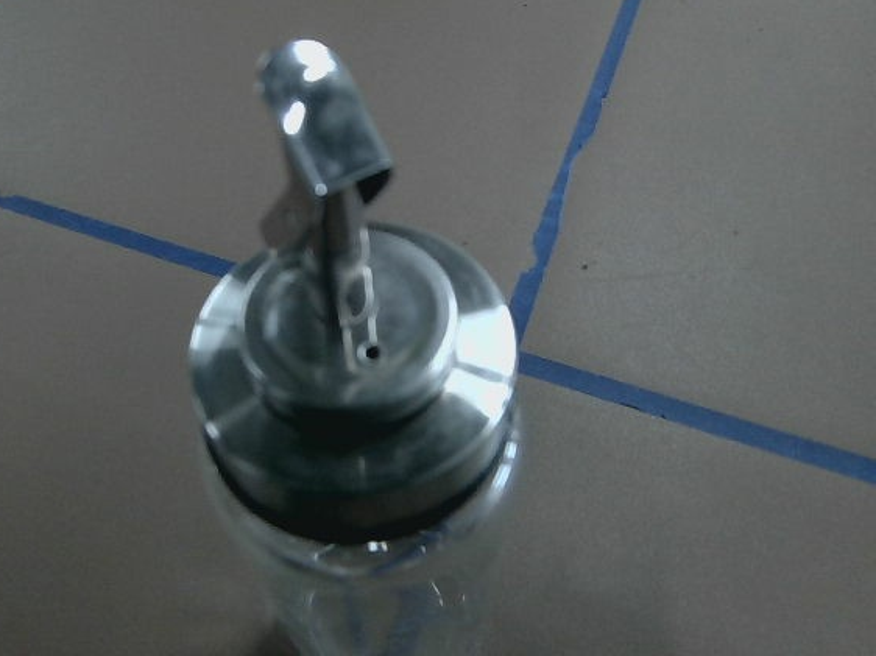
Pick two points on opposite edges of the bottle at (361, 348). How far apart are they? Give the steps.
Actual span ~ 5.6 cm
Opposite edges: (189, 354), (514, 343)
Apparent span = sqrt((514 - 189)**2 + (354 - 343)**2) = 325 px
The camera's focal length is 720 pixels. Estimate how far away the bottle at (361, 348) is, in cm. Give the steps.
Distance from the camera = focal length * actual span / apparent span = 720 * 5.6 / 325 = 12.4 cm
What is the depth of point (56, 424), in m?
0.286
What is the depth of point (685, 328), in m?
0.303
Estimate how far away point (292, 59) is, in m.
0.105
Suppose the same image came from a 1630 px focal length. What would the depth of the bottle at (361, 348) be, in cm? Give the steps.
Distance from the camera = focal length * actual span / apparent span = 1630 * 5.6 / 325 = 28.1 cm
